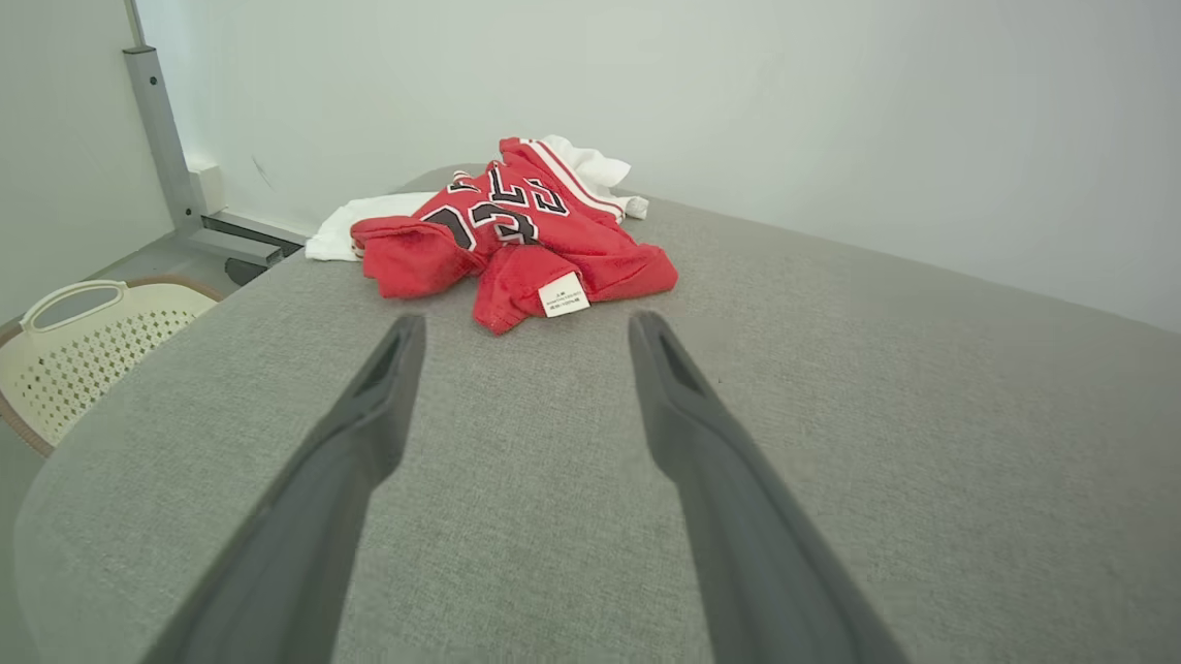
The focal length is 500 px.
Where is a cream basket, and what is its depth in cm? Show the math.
Location: (88, 354)
Edge pixels: (0, 415), (155, 276)
Size in pixels = sqrt((155 - 0)^2 + (415 - 276)^2) = 208 px
True size: about 23.2 cm
Distance = focal length * true size / size in pixels = 500 * 23.2 / 208 = 55.8 cm
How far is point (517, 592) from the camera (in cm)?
20.4
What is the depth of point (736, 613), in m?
0.060
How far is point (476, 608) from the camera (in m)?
0.200
